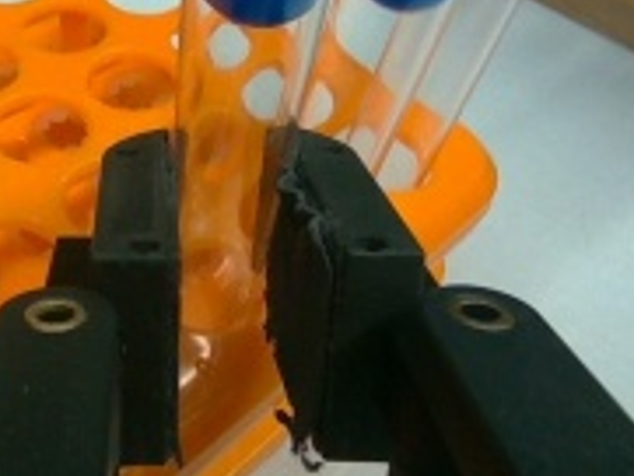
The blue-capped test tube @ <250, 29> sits 0.059m from the camera.
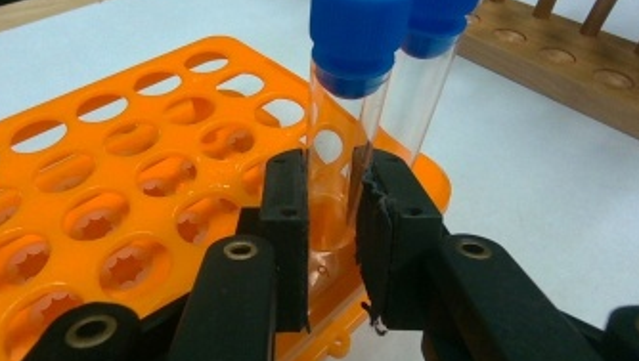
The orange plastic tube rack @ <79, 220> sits 0.113m from the camera.
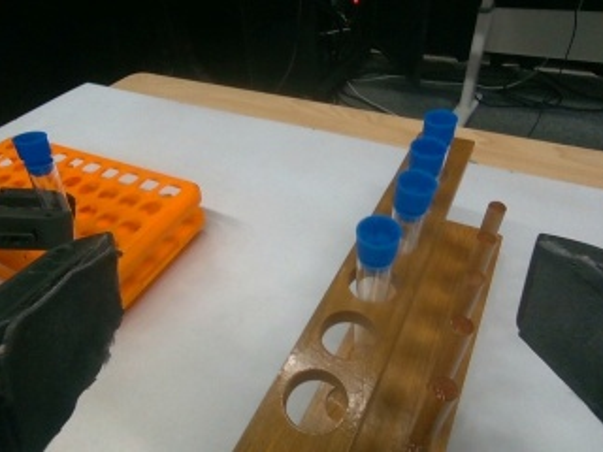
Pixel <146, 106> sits 0.537m from the camera.
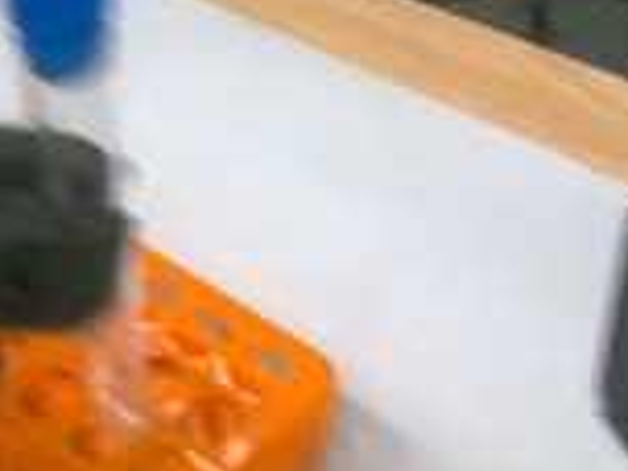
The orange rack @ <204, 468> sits 0.246m from the camera.
